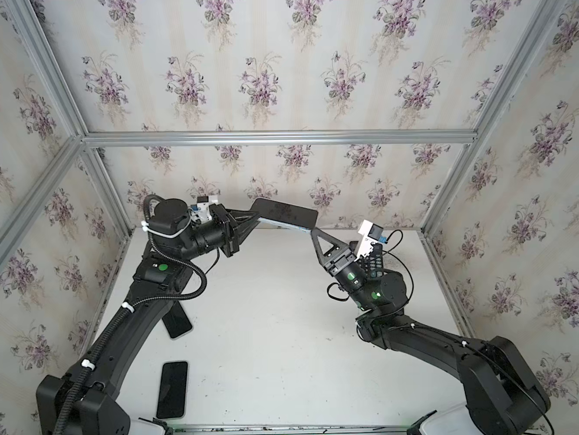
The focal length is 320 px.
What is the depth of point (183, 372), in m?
0.87
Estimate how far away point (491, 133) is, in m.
0.96
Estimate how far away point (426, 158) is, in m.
1.08
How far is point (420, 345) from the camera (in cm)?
56.2
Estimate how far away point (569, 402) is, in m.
0.72
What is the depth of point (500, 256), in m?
0.93
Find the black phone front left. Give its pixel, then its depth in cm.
(172, 396), 82.0 cm
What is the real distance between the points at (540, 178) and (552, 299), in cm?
30.4
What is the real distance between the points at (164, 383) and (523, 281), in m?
1.00
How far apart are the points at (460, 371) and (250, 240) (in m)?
0.43
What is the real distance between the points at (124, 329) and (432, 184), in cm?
112.8
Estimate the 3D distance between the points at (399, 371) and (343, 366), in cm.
14.6
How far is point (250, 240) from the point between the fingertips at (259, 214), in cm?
6.1
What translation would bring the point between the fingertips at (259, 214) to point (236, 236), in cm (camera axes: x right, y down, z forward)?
-4.5, 5.0, -4.9
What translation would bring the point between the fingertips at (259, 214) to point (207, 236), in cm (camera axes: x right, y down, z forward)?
-9.8, 5.2, -7.3
